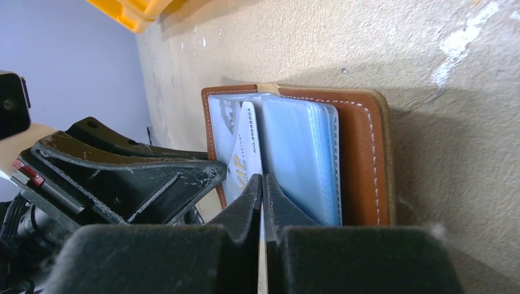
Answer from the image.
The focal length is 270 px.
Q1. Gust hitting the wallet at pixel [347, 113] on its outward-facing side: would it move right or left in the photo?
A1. left

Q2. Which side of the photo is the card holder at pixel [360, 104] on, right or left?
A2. right

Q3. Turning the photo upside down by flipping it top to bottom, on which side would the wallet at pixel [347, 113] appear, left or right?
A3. right

